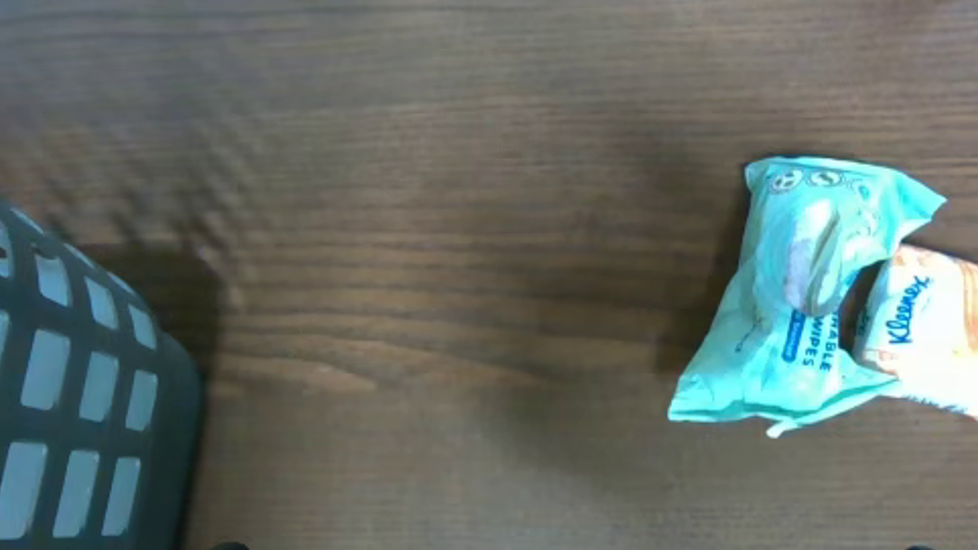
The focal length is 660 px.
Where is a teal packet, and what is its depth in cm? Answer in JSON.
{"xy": [834, 214], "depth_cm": 24.0}
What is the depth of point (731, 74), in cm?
30.3
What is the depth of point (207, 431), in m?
0.284
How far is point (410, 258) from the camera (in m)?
0.295
